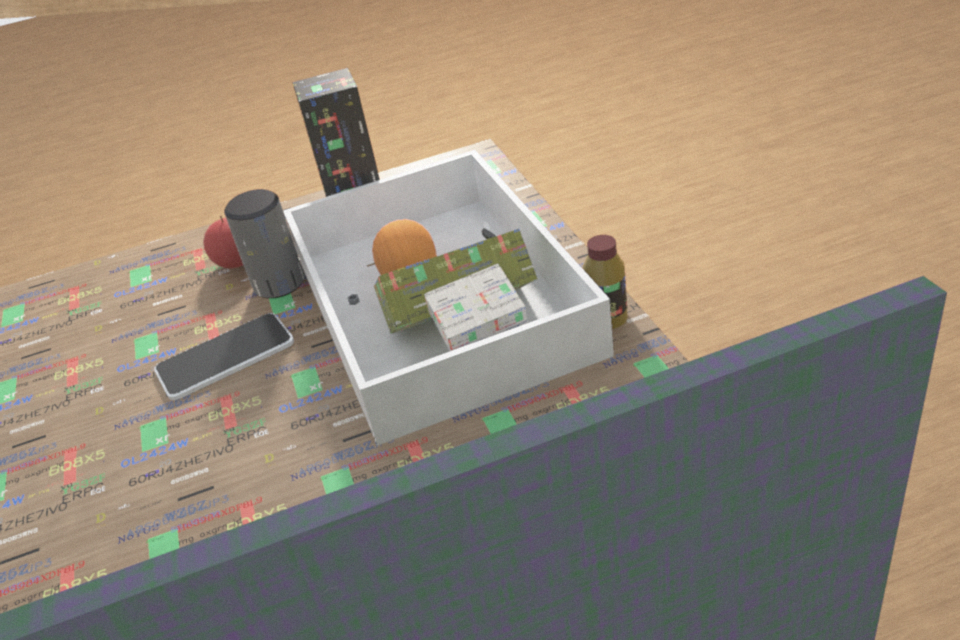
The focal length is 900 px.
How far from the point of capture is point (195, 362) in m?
1.026

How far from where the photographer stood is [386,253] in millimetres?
1040

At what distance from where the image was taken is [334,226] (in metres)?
1.165

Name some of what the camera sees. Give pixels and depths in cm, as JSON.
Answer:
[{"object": "box", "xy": [476, 308], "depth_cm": 90.6}]

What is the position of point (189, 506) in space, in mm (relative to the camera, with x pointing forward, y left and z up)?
(863, 277, -178)

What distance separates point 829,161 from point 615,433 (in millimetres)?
2275

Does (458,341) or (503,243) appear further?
(503,243)

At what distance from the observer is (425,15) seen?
3.975 metres

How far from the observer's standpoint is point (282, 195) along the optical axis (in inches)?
112.50

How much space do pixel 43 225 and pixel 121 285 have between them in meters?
2.001

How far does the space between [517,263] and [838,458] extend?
45.2 centimetres

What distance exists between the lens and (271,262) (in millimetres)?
1083

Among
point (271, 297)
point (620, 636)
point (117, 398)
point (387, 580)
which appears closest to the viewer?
point (387, 580)

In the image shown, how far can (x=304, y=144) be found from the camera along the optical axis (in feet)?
10.259

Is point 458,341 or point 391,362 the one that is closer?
point 458,341

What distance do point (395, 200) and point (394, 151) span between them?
1857mm

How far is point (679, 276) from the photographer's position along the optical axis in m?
2.219

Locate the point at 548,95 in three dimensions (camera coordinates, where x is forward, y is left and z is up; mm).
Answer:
(3144, -238, 781)
